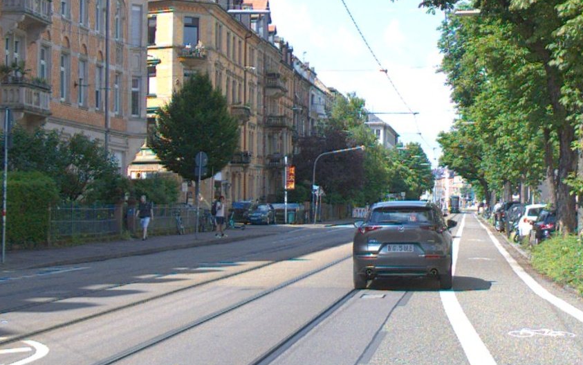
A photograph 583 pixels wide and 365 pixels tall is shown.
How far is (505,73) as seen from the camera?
131ft

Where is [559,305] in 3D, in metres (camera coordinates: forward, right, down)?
(16.79, 4.09, 1.78)

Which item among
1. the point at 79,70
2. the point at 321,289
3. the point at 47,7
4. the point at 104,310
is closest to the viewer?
the point at 104,310

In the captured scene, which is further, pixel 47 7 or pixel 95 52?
pixel 95 52

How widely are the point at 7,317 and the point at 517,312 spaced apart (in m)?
7.04

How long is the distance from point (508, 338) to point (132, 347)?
13.8ft

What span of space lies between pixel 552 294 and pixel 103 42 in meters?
43.7

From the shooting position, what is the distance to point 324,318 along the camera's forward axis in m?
15.1

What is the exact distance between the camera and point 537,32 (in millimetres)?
27237

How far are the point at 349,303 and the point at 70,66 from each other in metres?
40.0

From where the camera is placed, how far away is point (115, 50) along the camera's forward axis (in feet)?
200

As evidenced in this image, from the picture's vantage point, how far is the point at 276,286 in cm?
2103

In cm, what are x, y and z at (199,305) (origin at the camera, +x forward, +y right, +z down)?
(1715, -140, 178)

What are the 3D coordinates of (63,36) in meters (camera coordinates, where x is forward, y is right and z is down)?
(53.76, -10.75, -6.59)

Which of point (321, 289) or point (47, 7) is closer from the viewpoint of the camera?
point (321, 289)

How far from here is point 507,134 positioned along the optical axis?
169 feet

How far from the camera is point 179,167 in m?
67.5

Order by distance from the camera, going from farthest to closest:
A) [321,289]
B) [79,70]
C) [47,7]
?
[79,70] > [47,7] > [321,289]

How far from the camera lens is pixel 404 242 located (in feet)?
62.5

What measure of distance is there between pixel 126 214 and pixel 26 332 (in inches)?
1296

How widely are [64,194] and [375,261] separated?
66.8ft

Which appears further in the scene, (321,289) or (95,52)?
(95,52)

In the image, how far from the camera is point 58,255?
32.1m
